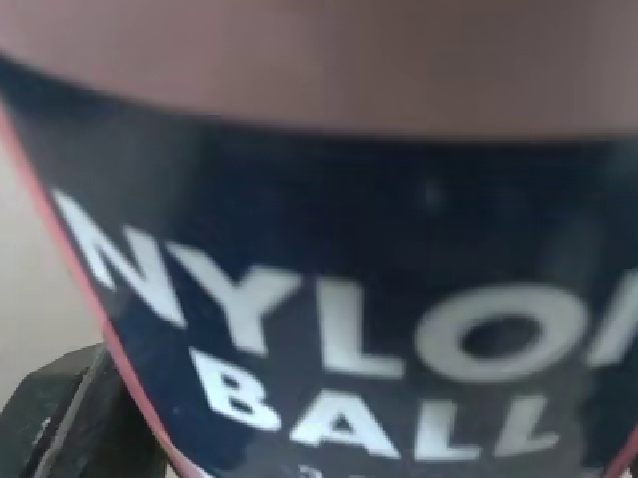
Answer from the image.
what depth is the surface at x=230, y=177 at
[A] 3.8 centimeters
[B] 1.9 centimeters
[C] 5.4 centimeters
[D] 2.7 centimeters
A
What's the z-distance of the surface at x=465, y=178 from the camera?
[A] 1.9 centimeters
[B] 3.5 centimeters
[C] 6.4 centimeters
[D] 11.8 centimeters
B
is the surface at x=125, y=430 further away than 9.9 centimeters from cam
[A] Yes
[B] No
B
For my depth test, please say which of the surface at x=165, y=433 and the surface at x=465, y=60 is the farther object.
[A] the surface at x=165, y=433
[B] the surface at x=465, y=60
A
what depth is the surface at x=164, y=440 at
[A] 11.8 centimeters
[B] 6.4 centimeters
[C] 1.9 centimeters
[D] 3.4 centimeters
B
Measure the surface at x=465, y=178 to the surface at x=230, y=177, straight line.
1.4 centimeters.
